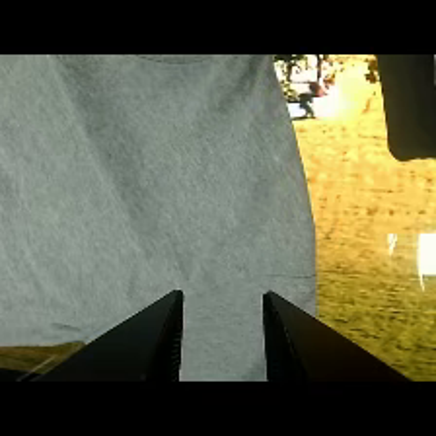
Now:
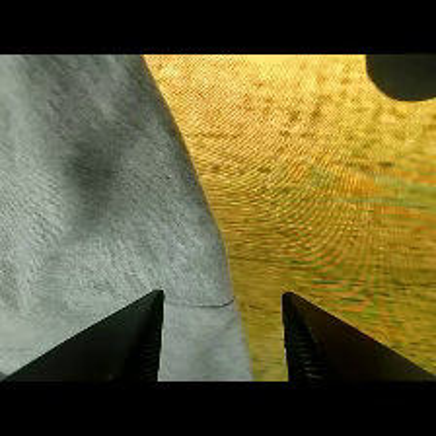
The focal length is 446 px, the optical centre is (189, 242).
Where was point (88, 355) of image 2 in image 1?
on the gripper
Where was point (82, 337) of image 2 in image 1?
on the gripper
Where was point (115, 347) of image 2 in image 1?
on the gripper
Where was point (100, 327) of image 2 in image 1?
on the gripper
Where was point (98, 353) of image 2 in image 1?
on the gripper
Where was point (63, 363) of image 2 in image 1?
on the gripper
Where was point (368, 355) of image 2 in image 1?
on the gripper
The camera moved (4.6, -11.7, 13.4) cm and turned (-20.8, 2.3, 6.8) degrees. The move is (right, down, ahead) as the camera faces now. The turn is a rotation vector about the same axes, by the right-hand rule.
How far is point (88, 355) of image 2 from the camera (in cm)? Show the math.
Match in image 1: it moves with the camera, so can't triangulate
Estimated depth ≈ 11.5 cm
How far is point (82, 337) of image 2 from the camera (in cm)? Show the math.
Match in image 1: it moves with the camera, so can't triangulate
Estimated depth ≈ 12.5 cm
